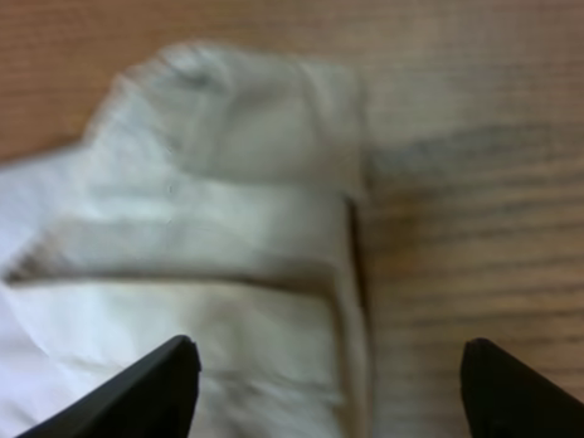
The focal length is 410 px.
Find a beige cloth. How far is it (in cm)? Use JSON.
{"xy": [215, 180], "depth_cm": 14.5}
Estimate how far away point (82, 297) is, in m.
0.133
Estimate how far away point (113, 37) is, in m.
0.157
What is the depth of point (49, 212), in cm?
15.7
